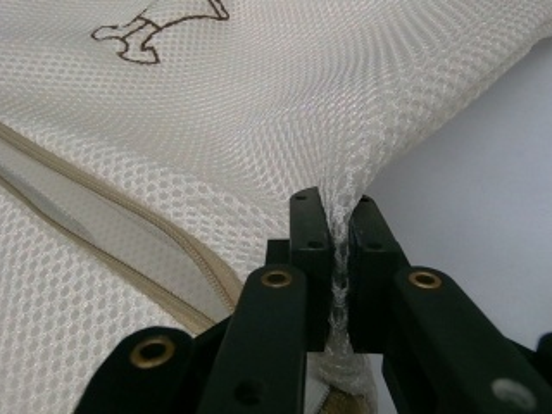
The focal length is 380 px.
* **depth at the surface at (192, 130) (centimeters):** 18.5
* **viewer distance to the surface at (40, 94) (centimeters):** 21.1
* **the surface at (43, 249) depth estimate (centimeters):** 15.0
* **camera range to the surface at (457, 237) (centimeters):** 14.6
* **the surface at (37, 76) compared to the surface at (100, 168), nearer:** surface at (100, 168)
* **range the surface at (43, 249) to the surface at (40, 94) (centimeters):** 10.7
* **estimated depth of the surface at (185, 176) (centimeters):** 14.1
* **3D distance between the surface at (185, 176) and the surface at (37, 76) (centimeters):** 14.4
